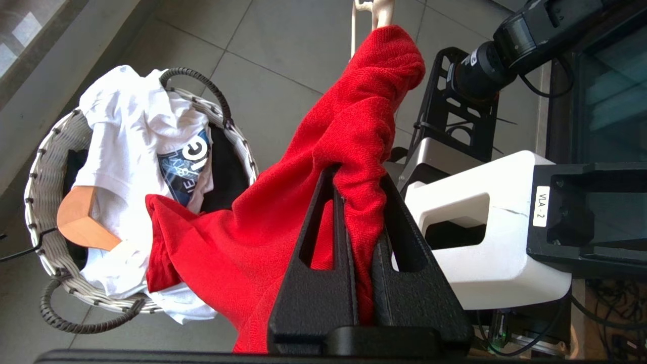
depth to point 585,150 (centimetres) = 130.0
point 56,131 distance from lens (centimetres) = 52.4
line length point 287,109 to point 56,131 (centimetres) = 62.4
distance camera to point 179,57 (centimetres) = 97.5
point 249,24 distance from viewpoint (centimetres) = 107.8
